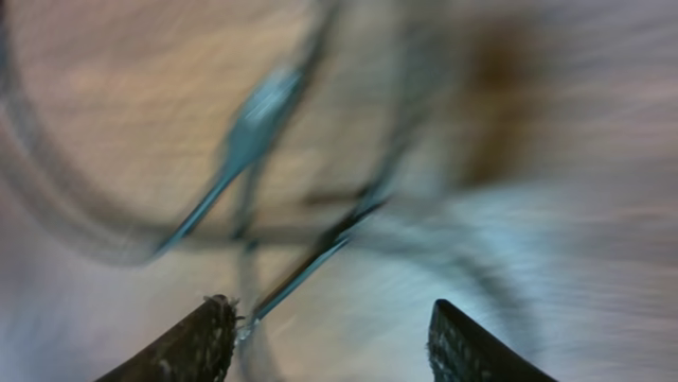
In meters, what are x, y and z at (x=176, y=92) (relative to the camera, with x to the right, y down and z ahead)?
(-0.063, -0.038, 0.135)

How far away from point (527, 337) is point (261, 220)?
4.50 inches

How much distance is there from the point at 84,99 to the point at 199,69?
0.217ft

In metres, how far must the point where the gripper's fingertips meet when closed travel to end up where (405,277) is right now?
0.049

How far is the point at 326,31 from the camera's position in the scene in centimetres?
10.7

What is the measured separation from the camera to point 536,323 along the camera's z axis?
12.5 centimetres

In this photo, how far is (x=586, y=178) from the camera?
101 millimetres

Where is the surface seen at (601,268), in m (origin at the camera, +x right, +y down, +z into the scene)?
(0.086, 0.026, 0.110)

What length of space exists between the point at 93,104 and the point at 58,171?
53mm

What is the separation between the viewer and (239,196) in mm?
146

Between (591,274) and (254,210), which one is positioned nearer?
(591,274)

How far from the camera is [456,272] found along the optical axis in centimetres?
12.8

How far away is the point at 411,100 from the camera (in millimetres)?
108

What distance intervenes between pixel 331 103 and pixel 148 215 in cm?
11.3

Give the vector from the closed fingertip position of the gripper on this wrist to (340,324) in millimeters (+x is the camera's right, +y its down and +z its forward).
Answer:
(2, 27, 63)

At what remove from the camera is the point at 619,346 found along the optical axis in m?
0.119

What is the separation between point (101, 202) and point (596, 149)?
0.212 m

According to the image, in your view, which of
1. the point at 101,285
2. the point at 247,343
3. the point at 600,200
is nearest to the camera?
the point at 600,200

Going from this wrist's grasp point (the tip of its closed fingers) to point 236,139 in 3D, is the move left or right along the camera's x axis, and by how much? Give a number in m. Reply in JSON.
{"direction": "left", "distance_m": 0.039}

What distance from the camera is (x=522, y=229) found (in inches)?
4.46

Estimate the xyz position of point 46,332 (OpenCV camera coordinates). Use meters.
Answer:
(-0.221, 0.109, 0.260)

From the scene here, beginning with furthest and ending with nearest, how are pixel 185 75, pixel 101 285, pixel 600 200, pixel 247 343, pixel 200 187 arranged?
pixel 101 285 > pixel 247 343 > pixel 200 187 > pixel 185 75 > pixel 600 200

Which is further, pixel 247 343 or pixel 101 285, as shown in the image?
pixel 101 285

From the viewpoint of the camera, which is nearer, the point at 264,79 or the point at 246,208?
the point at 264,79

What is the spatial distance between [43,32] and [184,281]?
128 millimetres

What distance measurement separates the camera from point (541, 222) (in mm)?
110

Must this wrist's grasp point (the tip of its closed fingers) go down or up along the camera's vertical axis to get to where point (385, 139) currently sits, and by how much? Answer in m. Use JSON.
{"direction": "up", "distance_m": 0.052}
